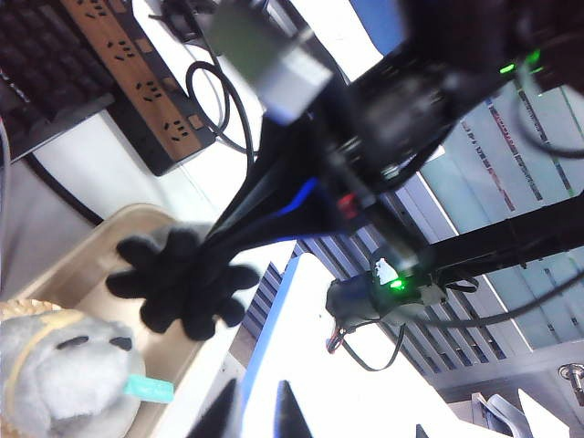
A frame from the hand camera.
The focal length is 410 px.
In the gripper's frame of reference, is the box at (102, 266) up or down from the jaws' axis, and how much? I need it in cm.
10.3 centimeters down
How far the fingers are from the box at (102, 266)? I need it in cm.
25.8 centimeters
